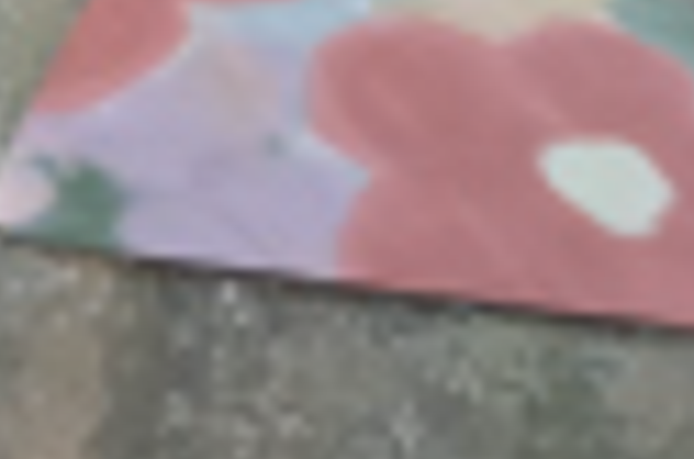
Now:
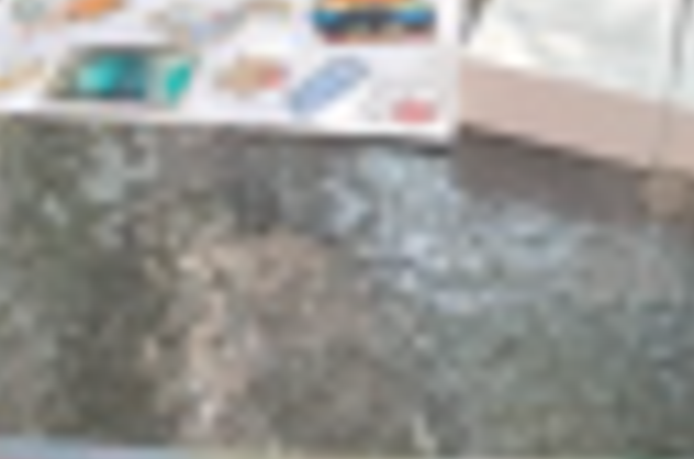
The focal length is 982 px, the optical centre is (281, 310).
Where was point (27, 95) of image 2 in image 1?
out of view
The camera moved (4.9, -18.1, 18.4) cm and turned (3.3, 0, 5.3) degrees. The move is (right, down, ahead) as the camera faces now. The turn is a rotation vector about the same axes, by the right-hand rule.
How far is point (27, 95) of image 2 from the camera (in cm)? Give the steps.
In image 1: out of view, so can't triangulate
Estimated depth ≈ 36.7 cm
